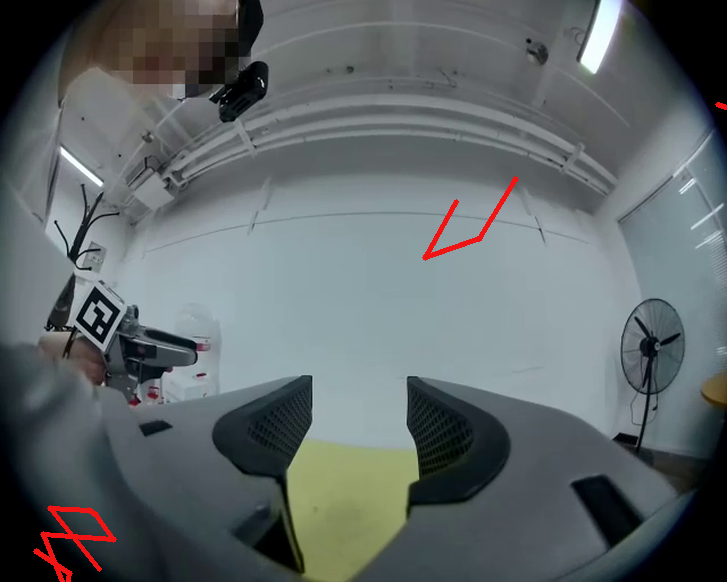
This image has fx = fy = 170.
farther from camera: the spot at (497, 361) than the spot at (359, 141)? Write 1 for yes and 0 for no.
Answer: 0
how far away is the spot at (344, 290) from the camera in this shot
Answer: 100.5 cm
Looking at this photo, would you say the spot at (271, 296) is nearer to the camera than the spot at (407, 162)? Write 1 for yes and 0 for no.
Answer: 1
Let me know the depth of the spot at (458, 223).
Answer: 107.2 cm
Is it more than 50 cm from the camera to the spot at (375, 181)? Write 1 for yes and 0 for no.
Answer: 1
